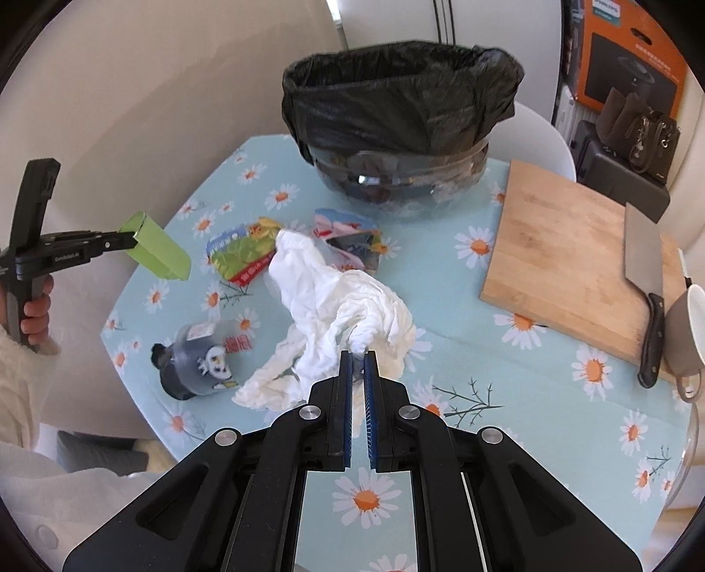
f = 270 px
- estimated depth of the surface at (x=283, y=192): 0.415 m
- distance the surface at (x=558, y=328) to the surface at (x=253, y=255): 0.355 m
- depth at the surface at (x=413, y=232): 0.319 m
